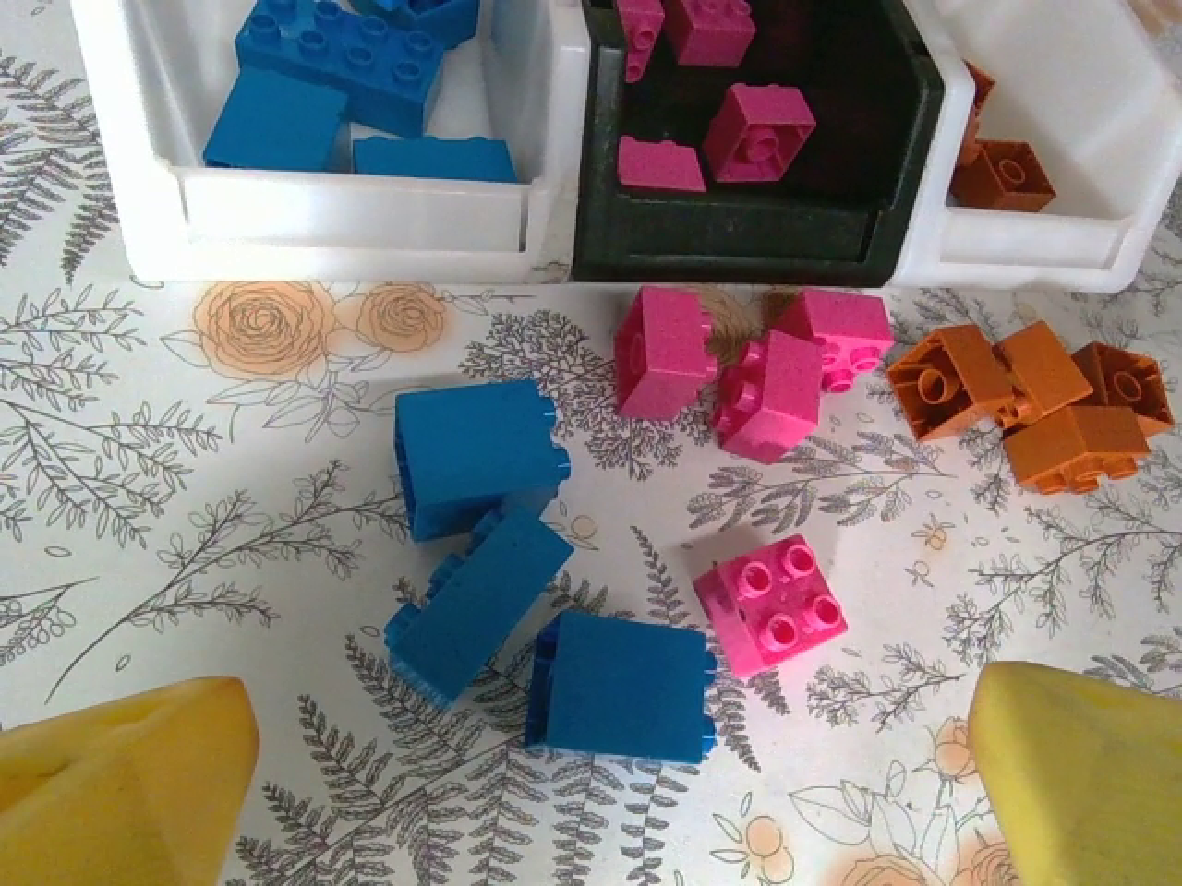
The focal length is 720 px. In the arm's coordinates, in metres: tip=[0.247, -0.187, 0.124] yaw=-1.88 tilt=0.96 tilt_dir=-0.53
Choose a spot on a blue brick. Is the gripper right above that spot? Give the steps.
Blue brick: at (617, 687)
Spot straight below the gripper: (490, 760)
Gap right in the image ~ 0.025 m
Gap up in the image ~ 0.014 m
Image right, in the arm's axes = (cos(yaw), sin(yaw)) = (cos(-1.88), sin(-1.88)) = (-0.304, -0.953)
Image up, in the arm's axes = (-sin(yaw), cos(yaw)) = (0.953, -0.304)
Move = gap right * image right + gap up * image up = 0.025 * (-0.304, -0.953) + 0.014 * (0.953, -0.304) = (0.006, -0.028) m
Goal = tip + move = (0.247, -0.187) + (0.006, -0.028) = (0.253, -0.215) m
Distance to move = sqrt(0.006**2 + (-0.028)**2) = 0.029 m
Lined up (within 0.02 m)? 0.029 >= 0.02, so no
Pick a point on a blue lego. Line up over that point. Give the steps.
Blue lego: at (440, 645)
Spot straight below the gripper: (490, 760)
Gap right in the image ~ -0.017 m
Gap up in the image ~ 0.022 m
Image right, in the arm's axes = (cos(yaw), sin(yaw)) = (cos(-1.88), sin(-1.88)) = (-0.304, -0.953)
Image up, in the arm's axes = (-sin(yaw), cos(yaw)) = (0.953, -0.304)
Move = gap right * image right + gap up * image up = -0.017 * (-0.304, -0.953) + 0.022 * (0.953, -0.304) = (0.026, 0.010) m
Goal = tip + move = (0.247, -0.187) + (0.026, 0.010) = (0.273, -0.177) m
Distance to move = sqrt(0.026**2 + 0.010**2) = 0.028 m
Lined up before the move (within 0.02 m)? 0.028 >= 0.02, so no
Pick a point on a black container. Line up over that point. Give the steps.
Black container: at (826, 222)
Spot straight below the gripper: (490, 760)
Gap right in the image ~ 0.099 m
Gap up in the image ~ 0.165 m
Image right, in the arm's axes = (cos(yaw), sin(yaw)) = (cos(-1.88), sin(-1.88)) = (-0.304, -0.953)
Image up, in the arm's axes = (-sin(yaw), cos(yaw)) = (0.953, -0.304)
Move = gap right * image right + gap up * image up = 0.099 * (-0.304, -0.953) + 0.165 * (0.953, -0.304) = (0.127, -0.145) m
Goal = tip + move = (0.247, -0.187) + (0.127, -0.145) = (0.374, -0.332) m
Distance to move = sqrt(0.127**2 + (-0.145)**2) = 0.193 m
Lined up before the move (within 0.02 m)? 0.193 >= 0.02, so no
